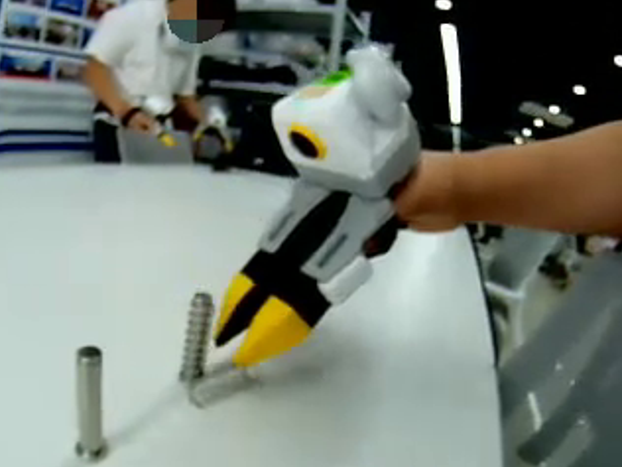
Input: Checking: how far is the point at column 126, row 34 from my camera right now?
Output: Roughly 1.30 m
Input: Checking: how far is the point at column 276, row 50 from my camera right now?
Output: Roughly 3.70 m
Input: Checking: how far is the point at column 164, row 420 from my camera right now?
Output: Roughly 0.20 m
